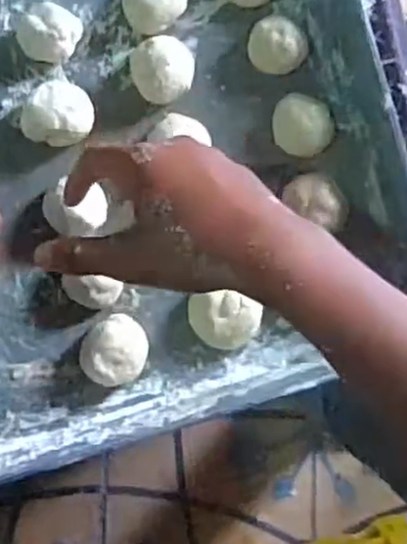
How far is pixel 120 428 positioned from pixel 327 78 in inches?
12.59

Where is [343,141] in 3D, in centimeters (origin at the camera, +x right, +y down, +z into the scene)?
(11.7, -11.1, 56.5)

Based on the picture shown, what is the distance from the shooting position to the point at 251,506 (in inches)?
34.46

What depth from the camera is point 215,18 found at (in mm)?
527

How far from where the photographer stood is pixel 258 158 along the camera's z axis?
54.2 cm

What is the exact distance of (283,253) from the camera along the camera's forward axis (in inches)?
12.53

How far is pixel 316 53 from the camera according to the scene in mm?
551

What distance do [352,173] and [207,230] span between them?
27.8 centimetres

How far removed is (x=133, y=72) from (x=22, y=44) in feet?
0.297

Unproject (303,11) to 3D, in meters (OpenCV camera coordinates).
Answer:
(0.084, -0.218, 0.541)

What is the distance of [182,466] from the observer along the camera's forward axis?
2.742 ft

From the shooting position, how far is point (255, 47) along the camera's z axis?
0.519m

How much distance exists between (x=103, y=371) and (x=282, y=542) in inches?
18.96

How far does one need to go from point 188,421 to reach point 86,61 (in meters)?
0.282

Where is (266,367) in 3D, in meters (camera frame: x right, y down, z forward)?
(0.047, 0.070, 0.547)

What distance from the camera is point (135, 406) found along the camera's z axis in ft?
1.745

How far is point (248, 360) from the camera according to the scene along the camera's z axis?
1.797ft
